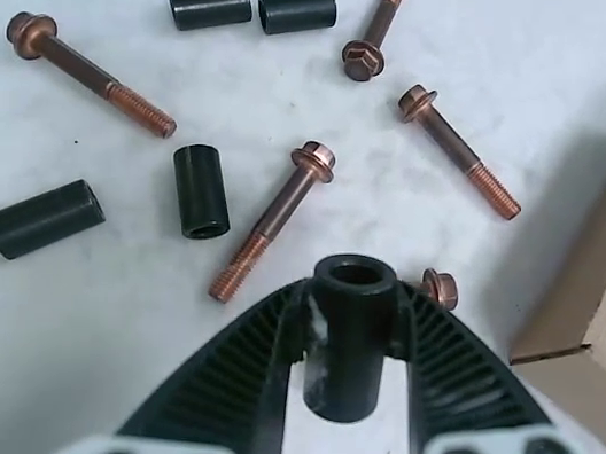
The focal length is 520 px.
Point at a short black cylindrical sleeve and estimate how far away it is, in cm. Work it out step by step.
Pixel: (350, 358)
Edge pixels: (352, 422), (355, 255)
Size in the image = √((355 - 352)² + (422 - 255)²) = 167 px
True size ≈ 4.1 cm
Distance from the camera = focal length · true size / size in the image = 520 · 4.1 / 167 = 12.8 cm
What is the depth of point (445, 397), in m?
0.09
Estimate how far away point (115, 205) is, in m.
0.20
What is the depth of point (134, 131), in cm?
21.6
